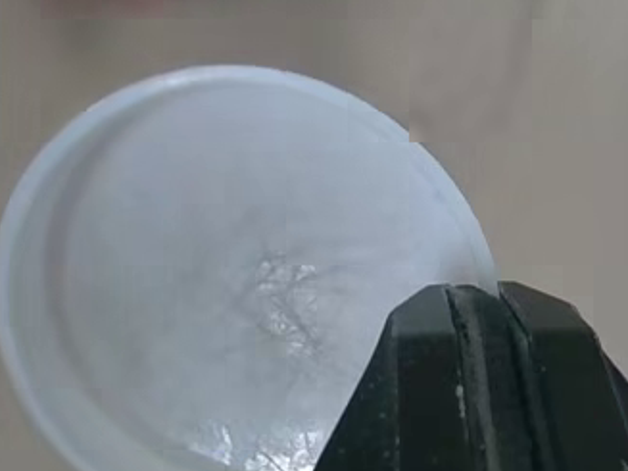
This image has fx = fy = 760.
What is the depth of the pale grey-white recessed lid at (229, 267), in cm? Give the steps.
Real size ≈ 6.5 cm
Endpoints: (75, 464), (360, 102)
Apparent size = √((360 − 75)² + (464 − 102)²) = 461 px
Distance from the camera = focal length × real size / apparent size = 760 × 6.5 / 461 = 10.7 cm
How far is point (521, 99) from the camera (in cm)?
27.2
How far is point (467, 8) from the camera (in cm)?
26.6
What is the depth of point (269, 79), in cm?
10.7
